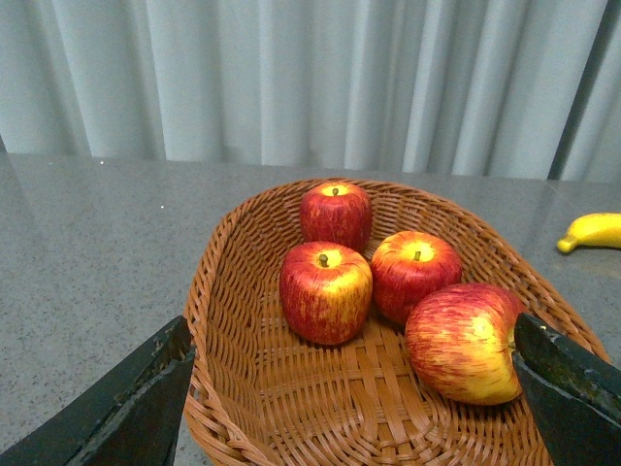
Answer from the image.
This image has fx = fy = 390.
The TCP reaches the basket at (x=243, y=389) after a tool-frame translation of 49mm to the left, 124mm down and 77mm forward.
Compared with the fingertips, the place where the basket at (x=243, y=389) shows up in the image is lower.
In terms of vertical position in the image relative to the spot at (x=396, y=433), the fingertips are further up.
